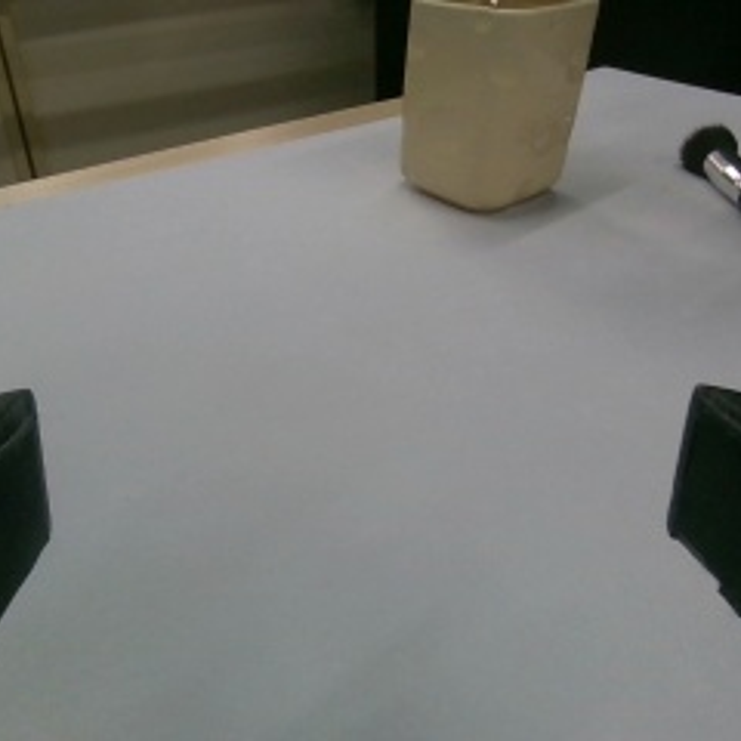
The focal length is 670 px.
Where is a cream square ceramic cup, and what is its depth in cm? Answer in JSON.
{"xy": [495, 50], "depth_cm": 33.2}
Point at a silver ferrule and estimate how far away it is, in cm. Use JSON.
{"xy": [730, 174], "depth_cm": 39.6}
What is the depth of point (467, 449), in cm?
23.3
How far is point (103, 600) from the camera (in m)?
0.186
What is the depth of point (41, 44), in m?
1.334
